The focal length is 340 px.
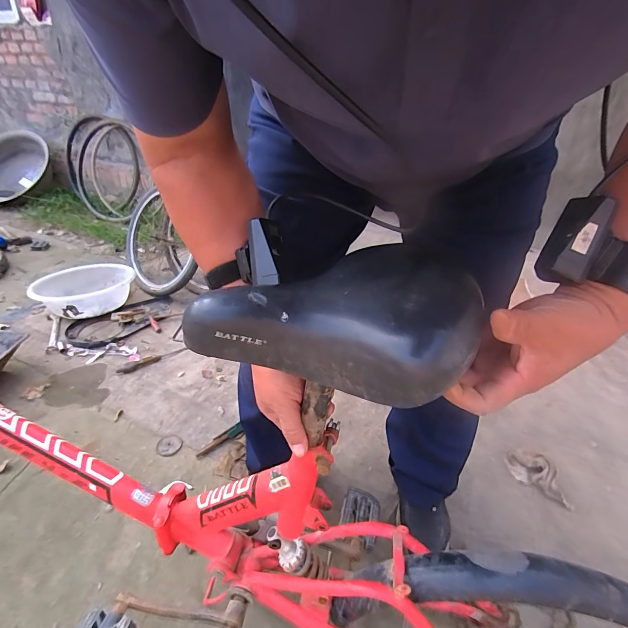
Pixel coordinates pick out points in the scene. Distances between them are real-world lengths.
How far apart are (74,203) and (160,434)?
1.877 m

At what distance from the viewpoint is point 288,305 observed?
267 millimetres

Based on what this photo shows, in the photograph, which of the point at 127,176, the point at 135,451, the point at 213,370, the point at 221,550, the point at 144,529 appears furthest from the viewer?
the point at 127,176

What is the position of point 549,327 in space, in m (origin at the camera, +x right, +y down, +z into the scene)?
(0.174, 0.010, 0.250)

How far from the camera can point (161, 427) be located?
2.800ft

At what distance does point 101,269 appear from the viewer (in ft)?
4.453

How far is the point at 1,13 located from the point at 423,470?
2888 mm

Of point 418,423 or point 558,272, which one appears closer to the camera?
point 558,272

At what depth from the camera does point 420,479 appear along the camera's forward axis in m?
0.675

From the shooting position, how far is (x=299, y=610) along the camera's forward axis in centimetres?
50.3

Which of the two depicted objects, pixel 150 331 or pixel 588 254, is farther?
pixel 150 331

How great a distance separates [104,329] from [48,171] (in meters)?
1.509

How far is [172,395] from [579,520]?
39.51 inches

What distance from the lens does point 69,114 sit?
2.052 metres

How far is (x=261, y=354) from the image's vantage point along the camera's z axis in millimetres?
274

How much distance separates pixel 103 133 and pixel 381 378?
100.09 inches

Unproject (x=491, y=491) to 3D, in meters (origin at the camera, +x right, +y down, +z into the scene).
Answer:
(0.398, 0.400, 0.762)

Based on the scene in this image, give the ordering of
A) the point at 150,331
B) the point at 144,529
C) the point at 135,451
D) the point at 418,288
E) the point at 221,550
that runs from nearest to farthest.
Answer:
1. the point at 418,288
2. the point at 221,550
3. the point at 144,529
4. the point at 135,451
5. the point at 150,331

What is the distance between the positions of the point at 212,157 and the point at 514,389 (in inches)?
12.98

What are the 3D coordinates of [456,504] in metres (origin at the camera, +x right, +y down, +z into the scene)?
(0.312, 0.418, 0.744)

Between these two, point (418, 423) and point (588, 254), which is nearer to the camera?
point (588, 254)

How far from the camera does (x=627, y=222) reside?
26.0 cm

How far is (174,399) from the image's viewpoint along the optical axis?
938 mm
